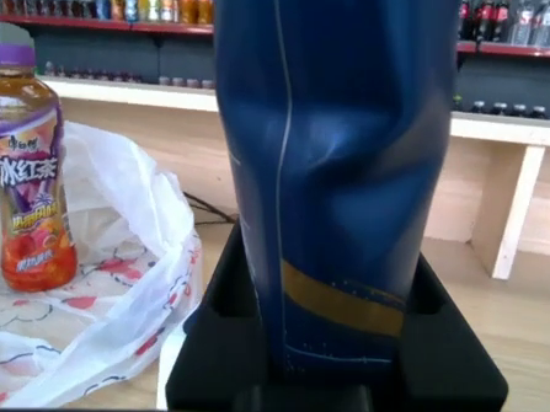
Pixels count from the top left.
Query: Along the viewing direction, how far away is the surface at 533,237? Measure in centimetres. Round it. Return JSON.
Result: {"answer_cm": 53}
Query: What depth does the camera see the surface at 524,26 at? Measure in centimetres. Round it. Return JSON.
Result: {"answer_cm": 150}
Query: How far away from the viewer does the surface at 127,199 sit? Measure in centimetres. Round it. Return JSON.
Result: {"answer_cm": 45}
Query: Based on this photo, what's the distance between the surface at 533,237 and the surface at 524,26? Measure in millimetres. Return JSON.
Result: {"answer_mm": 1358}
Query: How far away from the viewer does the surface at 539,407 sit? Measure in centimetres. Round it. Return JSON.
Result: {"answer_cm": 28}
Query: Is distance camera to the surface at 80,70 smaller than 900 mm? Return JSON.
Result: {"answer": false}
